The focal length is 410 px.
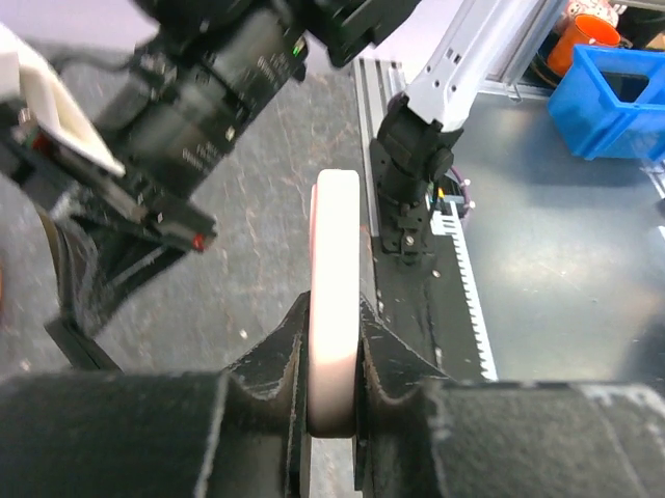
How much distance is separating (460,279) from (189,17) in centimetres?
43.2

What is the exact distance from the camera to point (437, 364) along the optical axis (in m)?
0.449

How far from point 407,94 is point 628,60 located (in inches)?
20.04

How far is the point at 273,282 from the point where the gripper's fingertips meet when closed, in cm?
33.2

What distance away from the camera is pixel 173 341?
418mm

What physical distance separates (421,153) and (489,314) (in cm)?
21.3

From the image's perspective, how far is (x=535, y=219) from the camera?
1.945ft

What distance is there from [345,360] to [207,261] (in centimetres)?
40.6

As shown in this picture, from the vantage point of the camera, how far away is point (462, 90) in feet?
1.327

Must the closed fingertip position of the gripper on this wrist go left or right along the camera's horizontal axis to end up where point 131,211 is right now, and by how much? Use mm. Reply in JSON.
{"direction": "left", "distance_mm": 79}

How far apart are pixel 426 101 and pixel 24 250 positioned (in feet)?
1.518

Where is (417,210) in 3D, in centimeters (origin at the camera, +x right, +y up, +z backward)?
(10.5, 5.4, -54.6)

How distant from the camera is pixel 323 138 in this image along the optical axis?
0.609m

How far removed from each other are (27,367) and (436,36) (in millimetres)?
745

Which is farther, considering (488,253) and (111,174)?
(488,253)

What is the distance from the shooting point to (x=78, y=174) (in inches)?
6.27

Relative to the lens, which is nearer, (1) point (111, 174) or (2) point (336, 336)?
(2) point (336, 336)

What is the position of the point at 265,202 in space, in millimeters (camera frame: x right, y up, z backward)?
(-95, 62, -530)

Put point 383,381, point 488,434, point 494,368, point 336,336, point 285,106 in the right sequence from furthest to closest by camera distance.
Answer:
1. point 285,106
2. point 494,368
3. point 336,336
4. point 383,381
5. point 488,434

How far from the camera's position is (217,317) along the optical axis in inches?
17.29

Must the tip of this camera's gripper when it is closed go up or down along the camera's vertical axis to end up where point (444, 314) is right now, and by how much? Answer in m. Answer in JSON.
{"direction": "down", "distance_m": 0.058}

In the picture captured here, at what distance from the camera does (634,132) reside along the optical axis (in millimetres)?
633

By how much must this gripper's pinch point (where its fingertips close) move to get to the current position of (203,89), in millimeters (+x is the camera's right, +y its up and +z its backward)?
(-61, 93, -37)

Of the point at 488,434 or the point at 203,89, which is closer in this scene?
the point at 488,434

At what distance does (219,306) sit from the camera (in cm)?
44.6

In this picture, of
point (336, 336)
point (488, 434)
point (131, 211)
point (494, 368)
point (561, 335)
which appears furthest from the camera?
point (561, 335)

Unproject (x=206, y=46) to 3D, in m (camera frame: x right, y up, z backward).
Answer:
(-0.060, 0.093, -0.183)
